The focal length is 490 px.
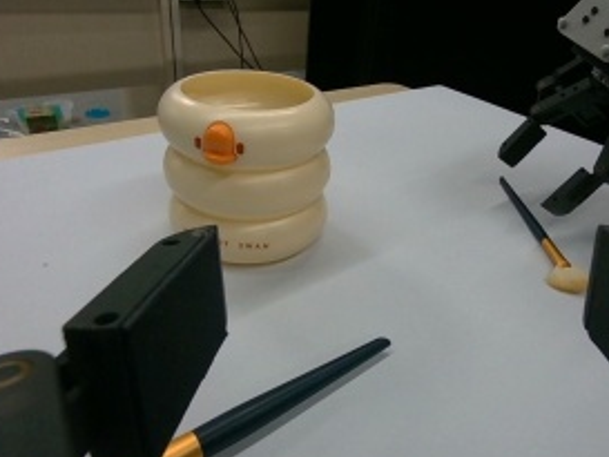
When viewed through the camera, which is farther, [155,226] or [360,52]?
[360,52]

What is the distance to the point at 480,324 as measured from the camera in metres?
0.271

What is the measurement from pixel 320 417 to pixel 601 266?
158 millimetres

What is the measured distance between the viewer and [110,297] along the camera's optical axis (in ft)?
0.243

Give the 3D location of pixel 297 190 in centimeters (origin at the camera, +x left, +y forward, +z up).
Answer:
(0.3, 28.8, 2.2)

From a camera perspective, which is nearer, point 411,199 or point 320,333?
point 320,333

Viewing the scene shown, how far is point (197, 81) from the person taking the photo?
0.309 metres

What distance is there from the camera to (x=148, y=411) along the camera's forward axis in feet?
0.233

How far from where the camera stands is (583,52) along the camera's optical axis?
0.299m

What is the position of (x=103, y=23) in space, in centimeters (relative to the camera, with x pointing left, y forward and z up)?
(58.1, 148.8, 60.3)

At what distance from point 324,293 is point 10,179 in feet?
0.857

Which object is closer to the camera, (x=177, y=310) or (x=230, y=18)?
(x=177, y=310)

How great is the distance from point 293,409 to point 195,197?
5.12 inches

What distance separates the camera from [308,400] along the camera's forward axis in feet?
0.738

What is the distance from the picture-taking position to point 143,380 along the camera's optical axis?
70 millimetres

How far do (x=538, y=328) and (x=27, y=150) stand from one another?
464 mm

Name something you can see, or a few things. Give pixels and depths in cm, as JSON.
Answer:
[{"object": "cream ringed holder", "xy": [246, 161], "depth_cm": 26.4}, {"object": "dark-handled brush", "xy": [275, 395], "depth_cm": 21.9}]

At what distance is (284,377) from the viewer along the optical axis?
0.236m
